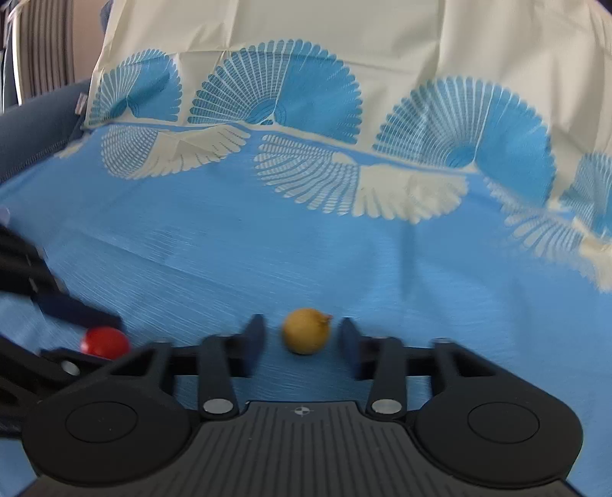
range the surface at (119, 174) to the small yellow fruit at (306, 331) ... 33.6 cm
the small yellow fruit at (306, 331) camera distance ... 14.1 cm
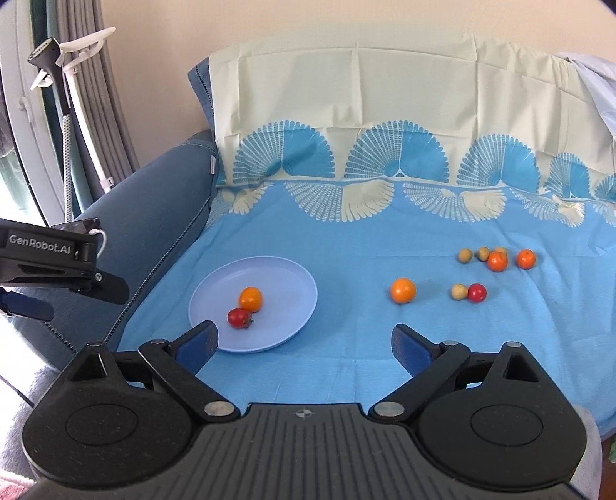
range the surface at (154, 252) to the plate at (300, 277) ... 27.3 cm
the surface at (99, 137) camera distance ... 75.2 cm
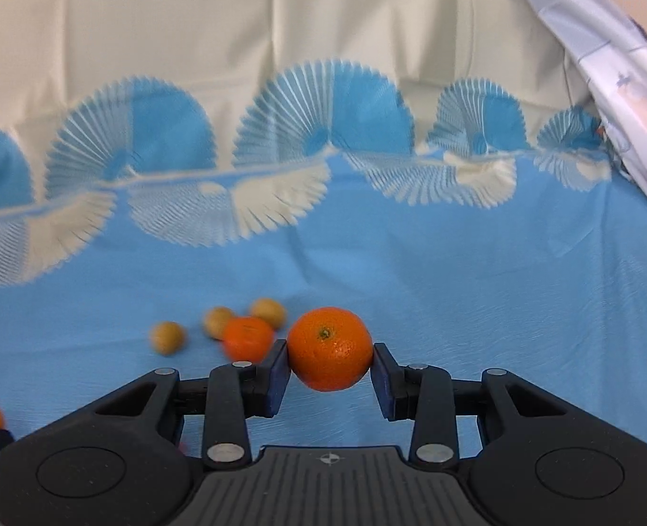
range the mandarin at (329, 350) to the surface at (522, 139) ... 65.3 cm
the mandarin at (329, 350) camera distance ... 12.2 cm
